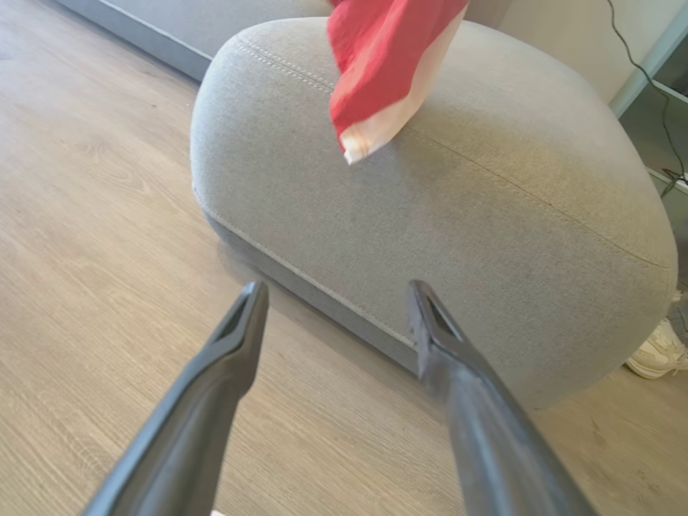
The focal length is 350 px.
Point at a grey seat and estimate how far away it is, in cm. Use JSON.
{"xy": [502, 206], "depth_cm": 31.2}
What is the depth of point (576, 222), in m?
0.299
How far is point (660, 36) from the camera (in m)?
1.183
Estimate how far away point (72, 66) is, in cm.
85.2
